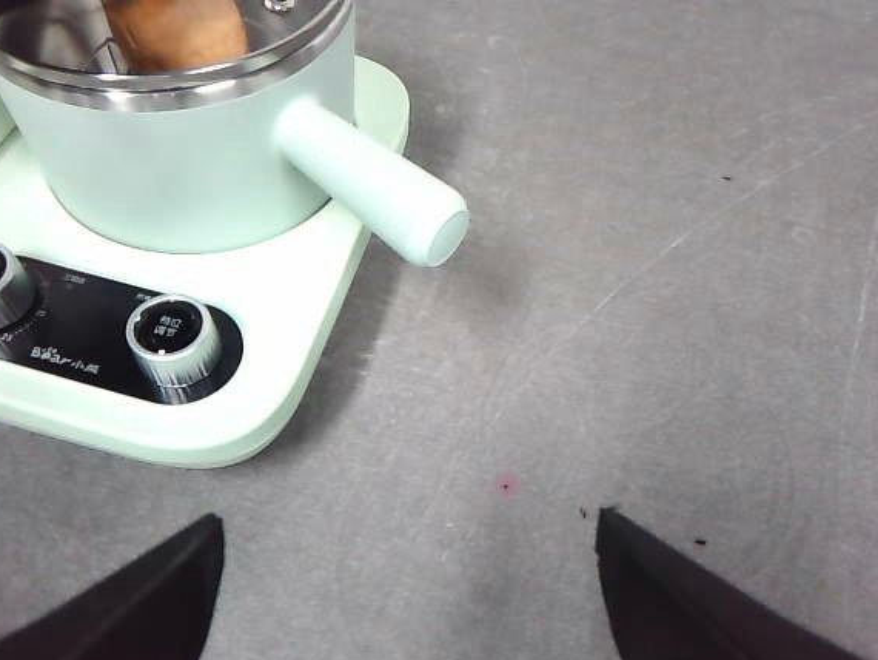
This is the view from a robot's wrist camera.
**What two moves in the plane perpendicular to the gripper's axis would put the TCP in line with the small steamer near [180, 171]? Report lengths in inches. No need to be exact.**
Move 4 in left and 2 in up.

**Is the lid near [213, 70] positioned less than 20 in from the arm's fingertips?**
yes

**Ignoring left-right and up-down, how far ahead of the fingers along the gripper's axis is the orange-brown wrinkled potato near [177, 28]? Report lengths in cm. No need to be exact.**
Around 22 cm to go.

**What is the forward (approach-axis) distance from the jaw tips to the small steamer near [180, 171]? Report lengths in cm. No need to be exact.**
Approximately 18 cm.

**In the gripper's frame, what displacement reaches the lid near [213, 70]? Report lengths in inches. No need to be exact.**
It's 3 in left, 3 in up and 7 in forward.

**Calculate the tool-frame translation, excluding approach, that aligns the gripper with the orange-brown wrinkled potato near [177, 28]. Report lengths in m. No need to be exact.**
Move 0.10 m left and 0.10 m up.

